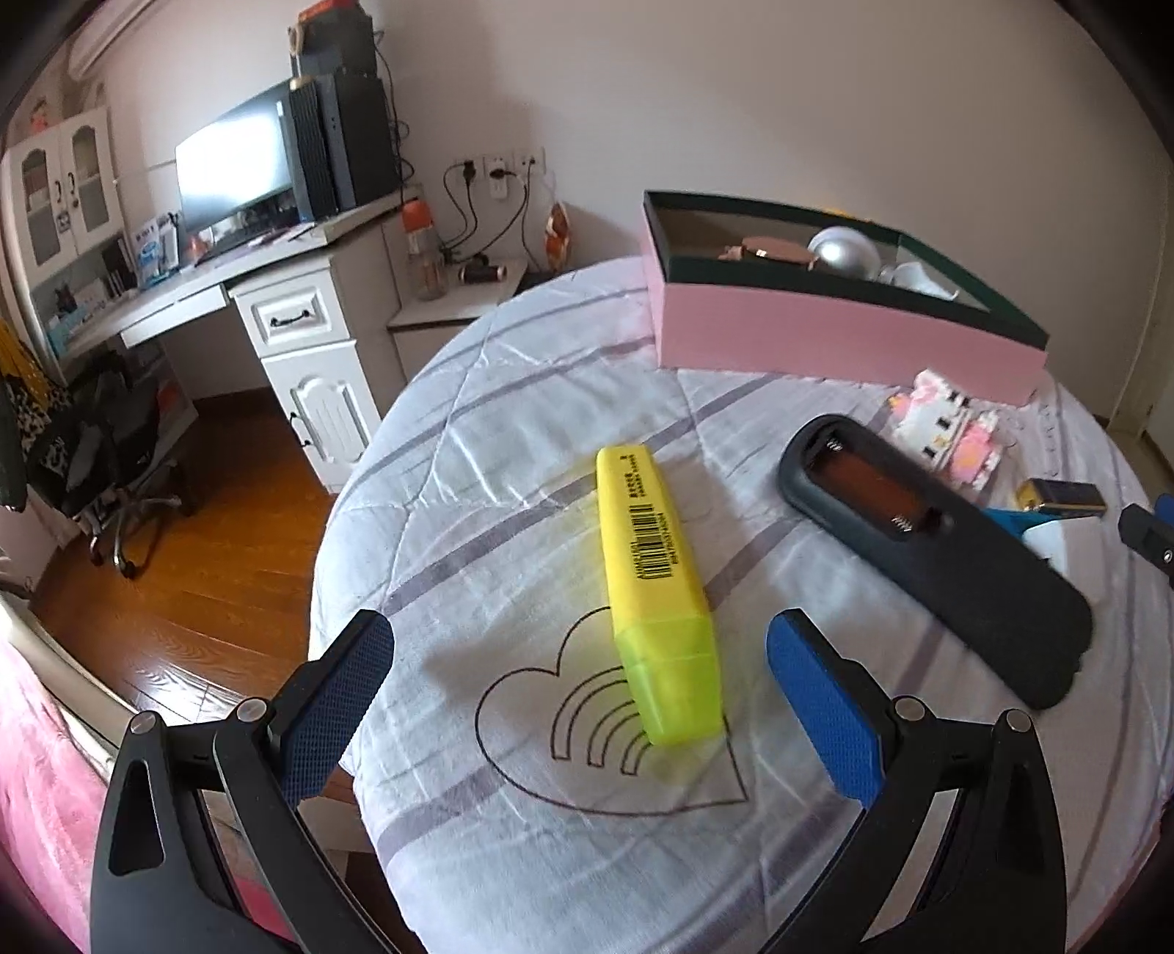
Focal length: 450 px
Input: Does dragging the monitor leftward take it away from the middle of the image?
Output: yes
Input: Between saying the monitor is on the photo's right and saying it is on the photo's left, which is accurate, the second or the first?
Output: the second
